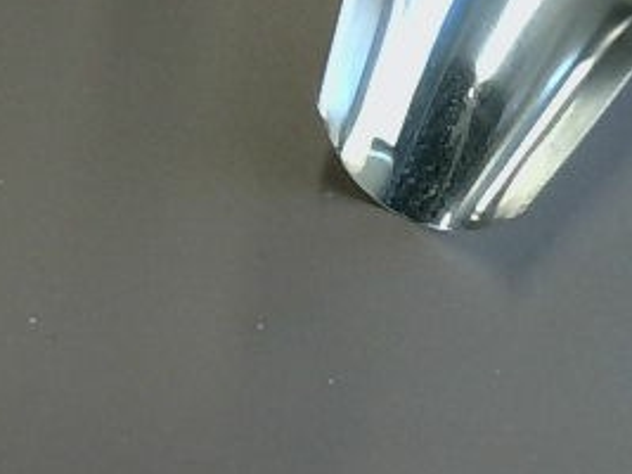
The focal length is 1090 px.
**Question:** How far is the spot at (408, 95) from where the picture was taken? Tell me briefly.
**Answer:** 31.9 centimeters from the camera.

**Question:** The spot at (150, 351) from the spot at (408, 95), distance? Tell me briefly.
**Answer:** It comes to 10.6 centimeters.

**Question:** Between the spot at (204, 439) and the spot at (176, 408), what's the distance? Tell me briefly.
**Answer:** Around 1.2 centimeters.

